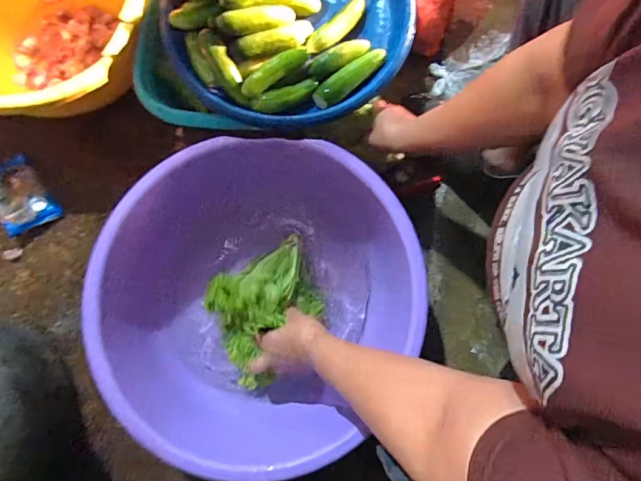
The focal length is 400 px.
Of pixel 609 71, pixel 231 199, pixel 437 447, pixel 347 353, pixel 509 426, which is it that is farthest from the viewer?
pixel 231 199

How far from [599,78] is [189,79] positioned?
0.53 meters

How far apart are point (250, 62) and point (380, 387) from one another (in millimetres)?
461

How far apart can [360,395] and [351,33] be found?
1.757 feet

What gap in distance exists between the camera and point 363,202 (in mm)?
649

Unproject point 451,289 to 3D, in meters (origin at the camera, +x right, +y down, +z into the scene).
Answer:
(0.216, 0.078, 0.673)

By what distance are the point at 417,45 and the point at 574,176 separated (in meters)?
0.58

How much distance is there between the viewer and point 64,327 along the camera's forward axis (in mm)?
697

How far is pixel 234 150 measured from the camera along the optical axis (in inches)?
21.91

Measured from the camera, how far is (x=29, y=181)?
723 mm

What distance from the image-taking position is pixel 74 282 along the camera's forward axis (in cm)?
71.9

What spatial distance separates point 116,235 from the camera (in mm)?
550

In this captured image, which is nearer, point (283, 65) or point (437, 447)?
point (437, 447)

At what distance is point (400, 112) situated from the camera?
23.37 inches

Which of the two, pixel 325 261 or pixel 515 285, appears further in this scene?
pixel 325 261

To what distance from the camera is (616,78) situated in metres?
0.22

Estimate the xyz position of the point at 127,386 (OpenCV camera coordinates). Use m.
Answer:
(-0.238, 0.177, 0.515)

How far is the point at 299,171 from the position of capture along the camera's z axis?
0.60m

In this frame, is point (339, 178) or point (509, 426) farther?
point (339, 178)

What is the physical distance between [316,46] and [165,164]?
0.28 metres

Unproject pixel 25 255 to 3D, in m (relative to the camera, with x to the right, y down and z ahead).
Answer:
(-0.517, 0.023, 0.713)

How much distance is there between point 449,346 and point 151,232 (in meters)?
0.49

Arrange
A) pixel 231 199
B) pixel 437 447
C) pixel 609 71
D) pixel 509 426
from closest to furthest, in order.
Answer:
1. pixel 609 71
2. pixel 509 426
3. pixel 437 447
4. pixel 231 199
